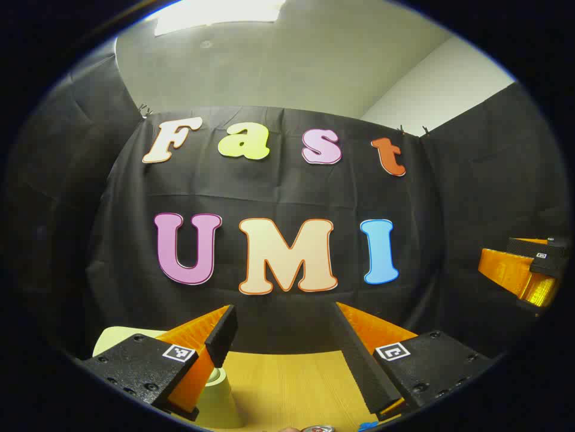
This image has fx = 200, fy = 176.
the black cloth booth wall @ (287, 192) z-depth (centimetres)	74.3
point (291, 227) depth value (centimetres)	69.7
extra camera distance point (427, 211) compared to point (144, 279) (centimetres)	12.6
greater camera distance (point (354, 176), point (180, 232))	point (354, 176)
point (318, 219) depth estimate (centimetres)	70.8
